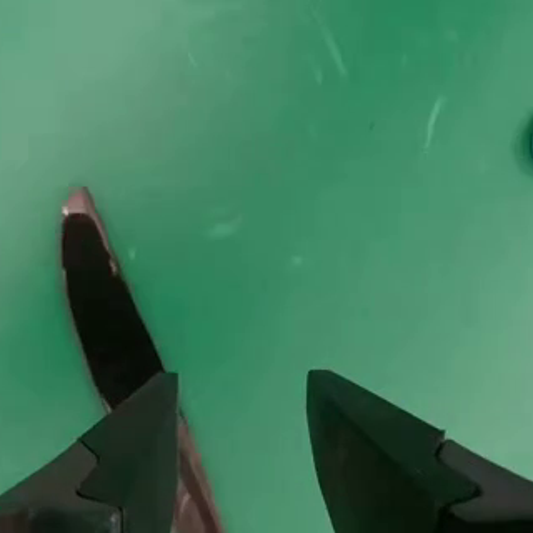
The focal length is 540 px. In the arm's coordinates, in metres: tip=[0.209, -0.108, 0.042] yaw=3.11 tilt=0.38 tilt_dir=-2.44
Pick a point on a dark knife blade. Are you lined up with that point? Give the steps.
Dark knife blade: at (124, 358)
Where the gripper would land: (176, 354)
Gap right in the picture ≈ -0.016 m
Gap up in the picture ≈ 0.000 m
Picture right, in the arm's axes = (cos(yaw), sin(yaw)) = (cos(3.11), sin(3.11)) = (-1.000, 0.032)
Picture up, in the arm's axes = (-sin(yaw), cos(yaw)) = (-0.032, -1.000)
Move = gap right · picture right + gap up · picture up = -0.016 · (-1.000, 0.032) + 0.000 · (-0.032, -1.000) = (0.016, -0.001) m
New position = tip + move = (0.209, -0.108) + (0.016, -0.001) = (0.225, -0.109) m
Length of the move = √(0.016² + (-0.001)²) = 0.016 m
Lined up (within 0.02 m)? 0.016 < 0.02, so yes
